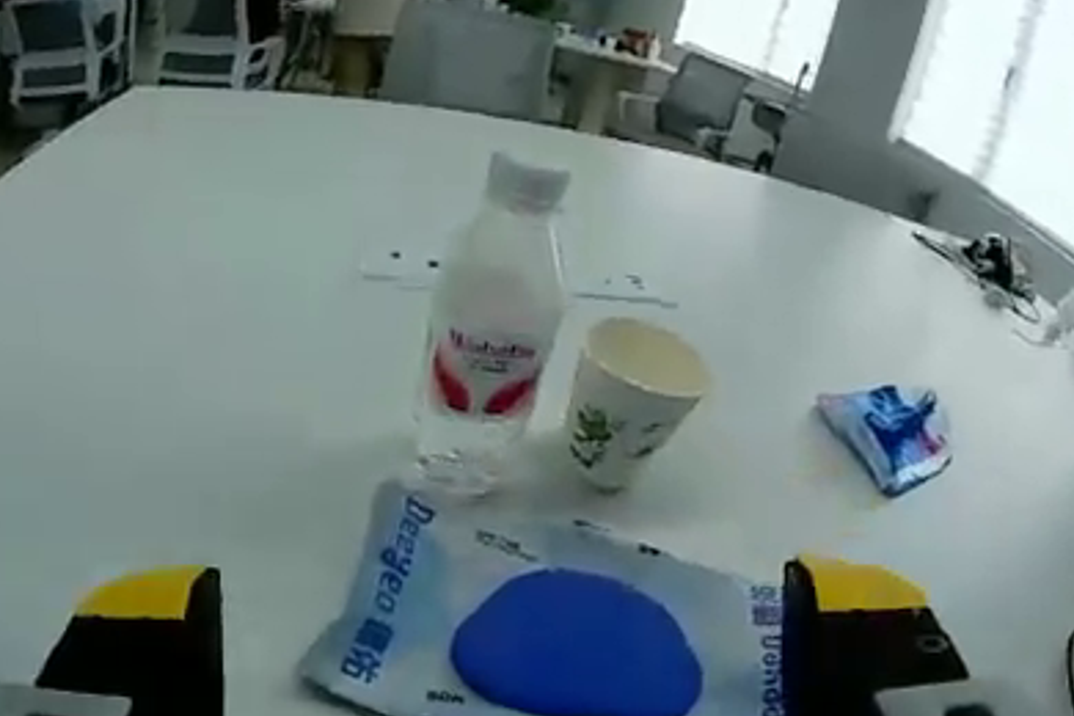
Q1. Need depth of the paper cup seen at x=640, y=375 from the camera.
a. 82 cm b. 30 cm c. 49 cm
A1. b

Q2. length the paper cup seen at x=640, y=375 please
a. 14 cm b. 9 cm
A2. b

